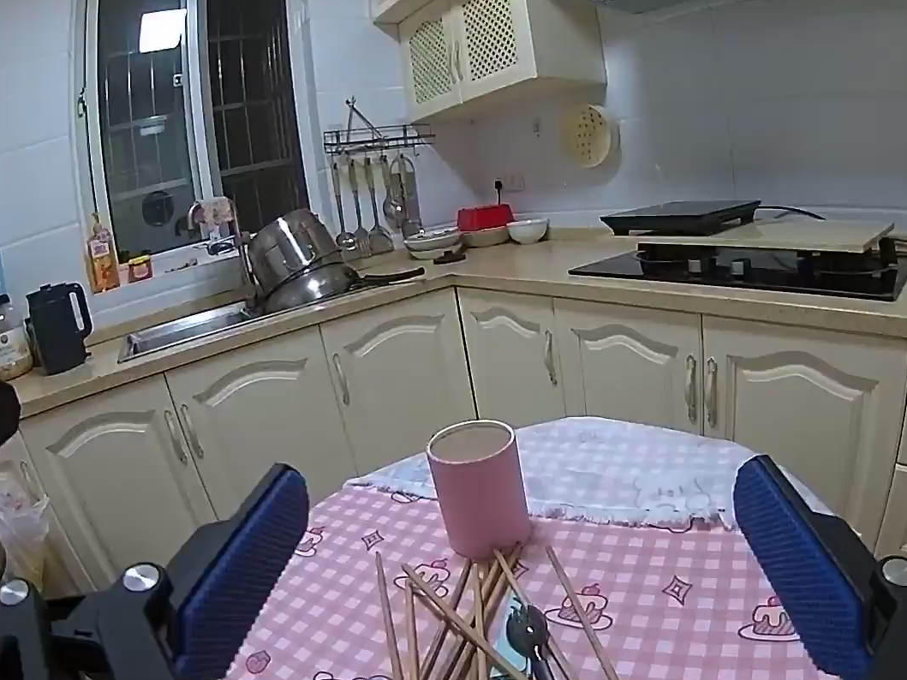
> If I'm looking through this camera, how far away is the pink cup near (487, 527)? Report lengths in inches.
About 17.6 in.
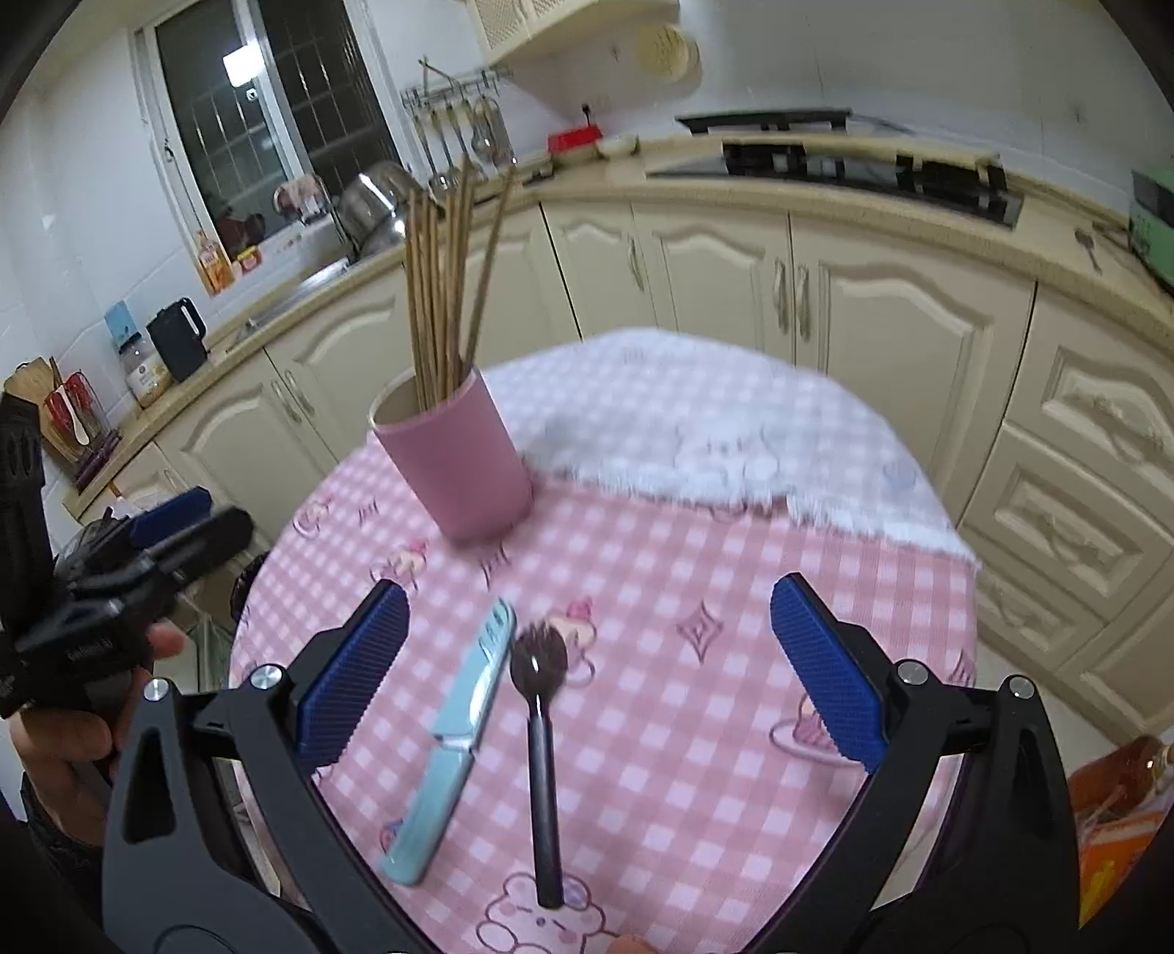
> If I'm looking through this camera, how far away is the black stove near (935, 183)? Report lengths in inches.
About 19.7 in.
